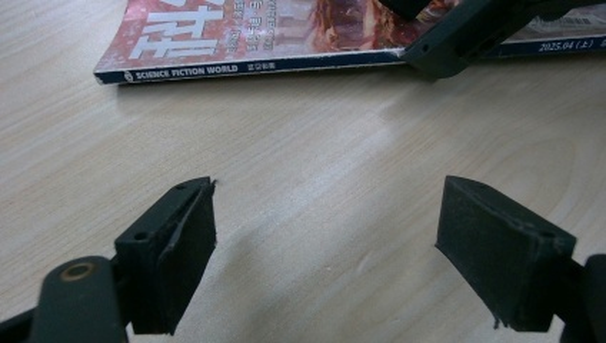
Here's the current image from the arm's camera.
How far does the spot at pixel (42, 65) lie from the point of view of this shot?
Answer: 15.9 cm
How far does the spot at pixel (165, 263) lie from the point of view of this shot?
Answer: 6.6 cm
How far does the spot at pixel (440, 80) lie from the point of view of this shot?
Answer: 14.9 cm
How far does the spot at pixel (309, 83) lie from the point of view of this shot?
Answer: 15.1 cm
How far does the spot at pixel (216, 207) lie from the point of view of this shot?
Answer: 12.4 cm
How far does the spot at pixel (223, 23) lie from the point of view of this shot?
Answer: 16.2 cm
